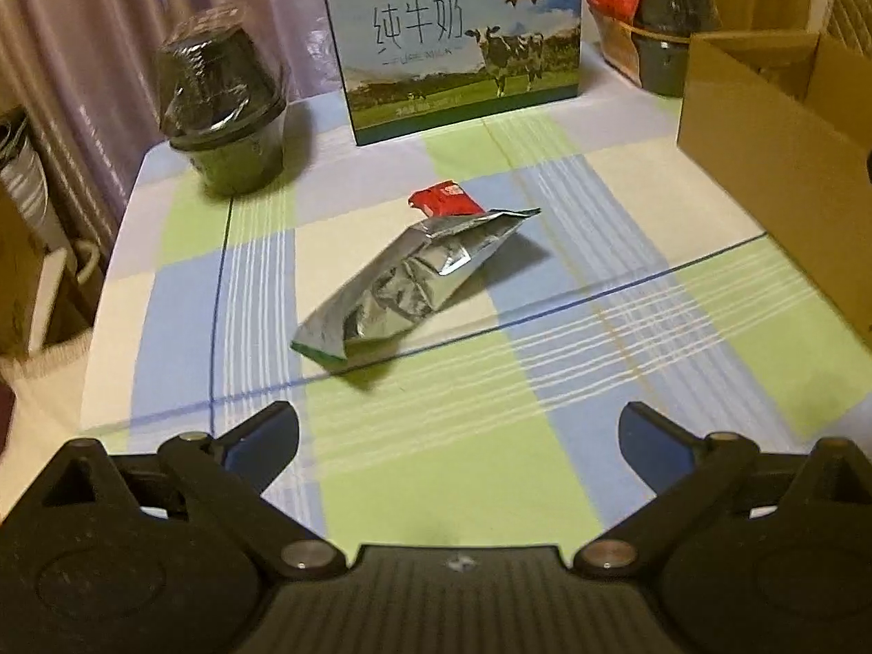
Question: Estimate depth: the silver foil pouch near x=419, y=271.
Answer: 355 millimeters.

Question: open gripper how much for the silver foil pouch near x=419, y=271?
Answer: 58 millimeters.

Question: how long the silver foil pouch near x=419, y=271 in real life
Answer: 164 millimeters.

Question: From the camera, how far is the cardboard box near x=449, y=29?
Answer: 485 millimeters.

